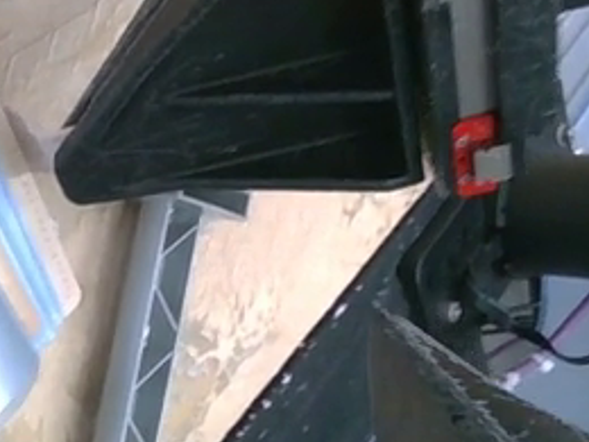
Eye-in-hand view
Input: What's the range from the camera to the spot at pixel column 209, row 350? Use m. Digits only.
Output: 0.304
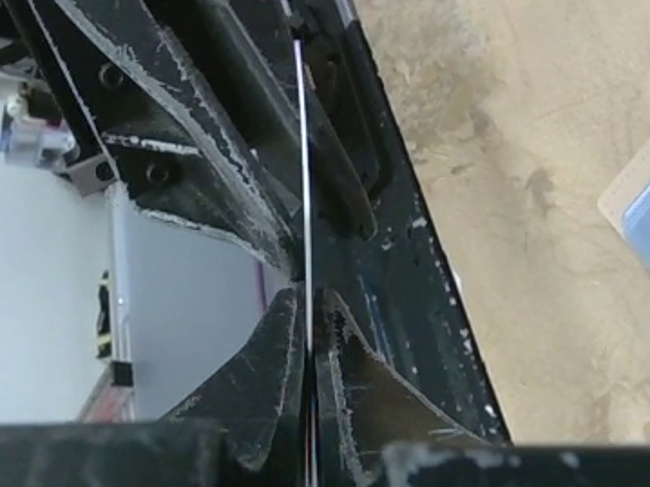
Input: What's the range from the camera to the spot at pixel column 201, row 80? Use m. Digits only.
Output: 0.153
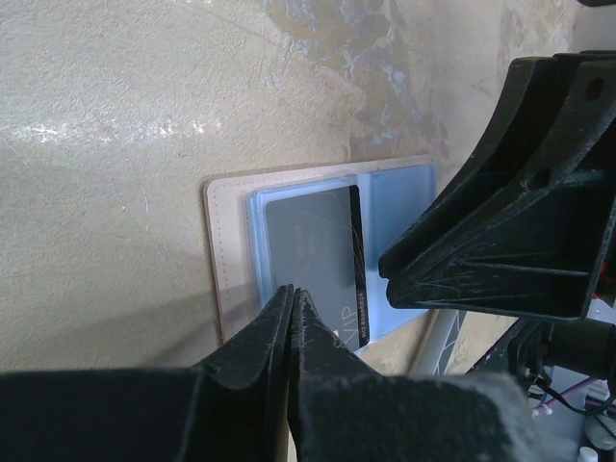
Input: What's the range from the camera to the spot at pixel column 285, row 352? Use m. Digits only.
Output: 0.088
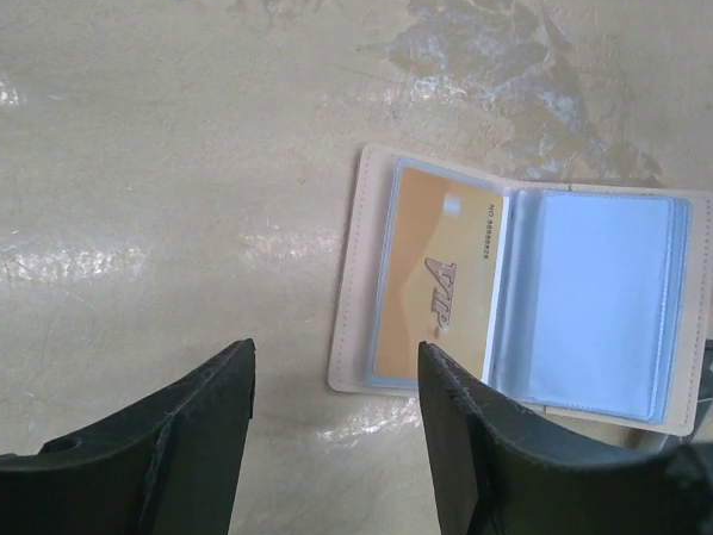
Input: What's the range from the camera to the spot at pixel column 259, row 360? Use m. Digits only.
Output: 0.185
